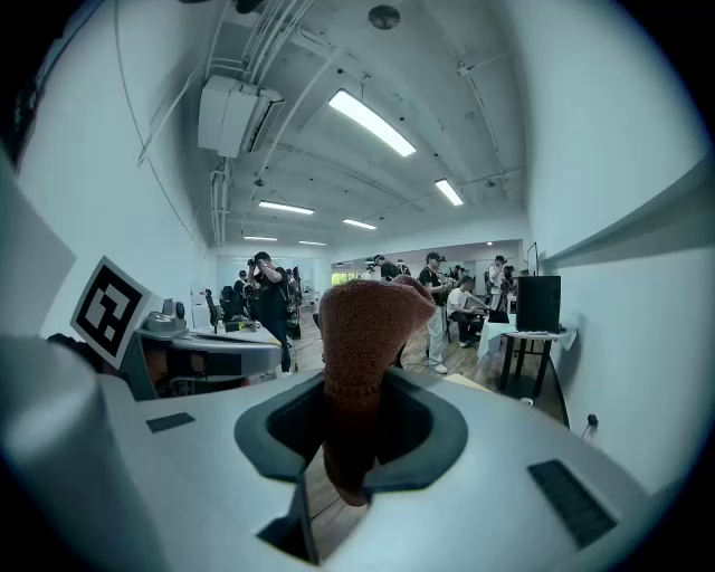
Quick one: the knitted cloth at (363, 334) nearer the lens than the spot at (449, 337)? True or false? True.
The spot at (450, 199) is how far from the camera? 3.04 m.
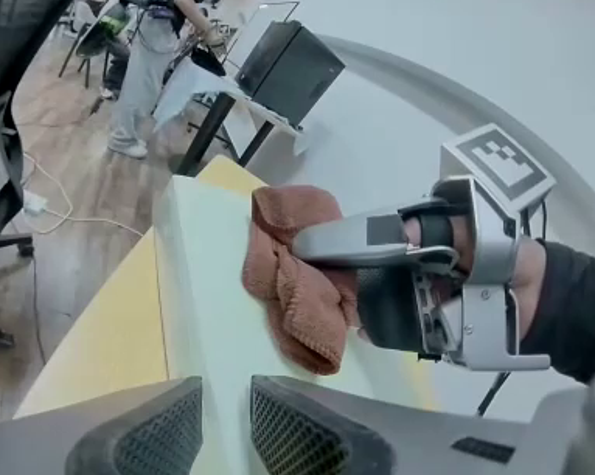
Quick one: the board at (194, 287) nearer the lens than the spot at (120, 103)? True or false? True.
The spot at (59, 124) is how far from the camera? 1.00 m.
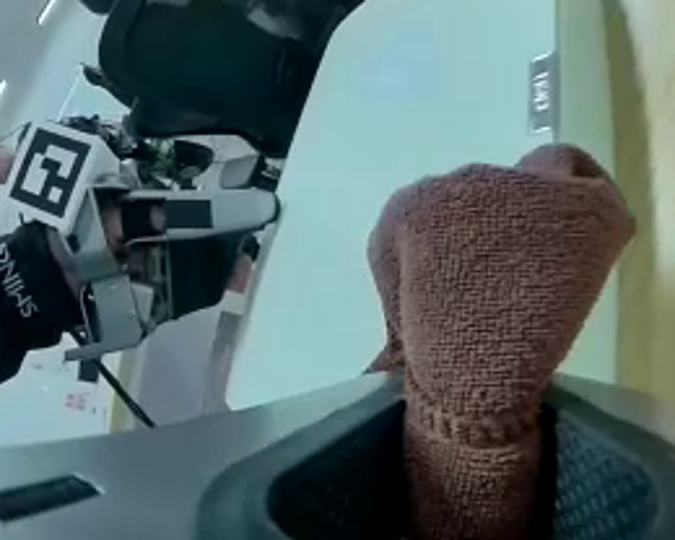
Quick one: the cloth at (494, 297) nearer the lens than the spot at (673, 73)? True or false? True.
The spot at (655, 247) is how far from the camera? 0.12 m.
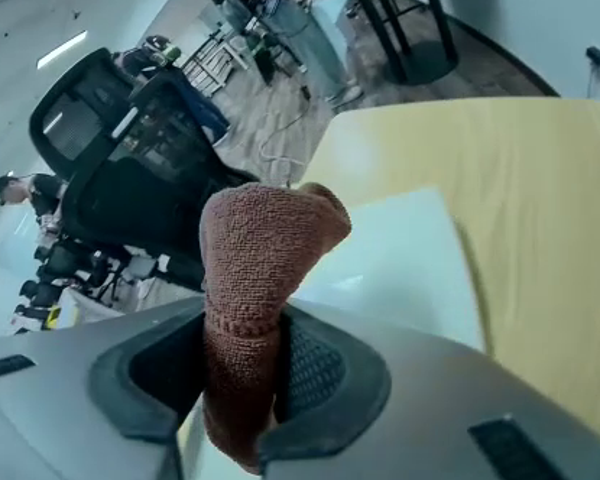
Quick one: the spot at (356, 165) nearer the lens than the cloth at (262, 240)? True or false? False.
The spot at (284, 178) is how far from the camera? 1.51 m.
